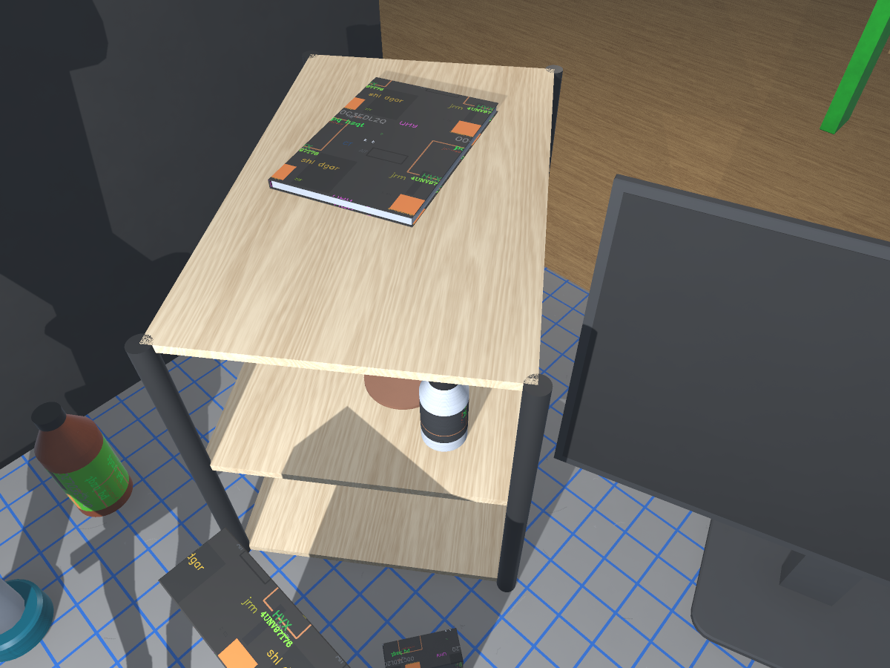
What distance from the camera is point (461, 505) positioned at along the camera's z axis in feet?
2.697

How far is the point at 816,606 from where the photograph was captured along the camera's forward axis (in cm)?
73.7

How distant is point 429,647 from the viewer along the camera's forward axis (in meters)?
0.640

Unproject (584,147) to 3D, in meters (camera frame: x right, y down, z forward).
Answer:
(0.532, -0.714, 2.574)

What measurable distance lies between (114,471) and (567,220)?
176.1 cm

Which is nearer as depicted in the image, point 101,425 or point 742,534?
point 742,534

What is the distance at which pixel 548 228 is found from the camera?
88.13 inches

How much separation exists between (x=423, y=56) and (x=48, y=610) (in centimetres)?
286.3

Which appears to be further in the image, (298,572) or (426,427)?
(298,572)

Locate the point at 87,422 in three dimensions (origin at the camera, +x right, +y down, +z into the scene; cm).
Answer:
(-40.5, 10.0, 76.2)

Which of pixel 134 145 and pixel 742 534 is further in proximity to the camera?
pixel 134 145

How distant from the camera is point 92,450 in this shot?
75.4 centimetres

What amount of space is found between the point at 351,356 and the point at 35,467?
59.6 centimetres

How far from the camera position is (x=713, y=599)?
74.3cm

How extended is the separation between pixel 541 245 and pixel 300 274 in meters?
0.215

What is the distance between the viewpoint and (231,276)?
58.1 cm

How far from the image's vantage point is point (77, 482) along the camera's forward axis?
2.508 feet

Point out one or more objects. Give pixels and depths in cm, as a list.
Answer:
- book (387, 151): 69.4 cm
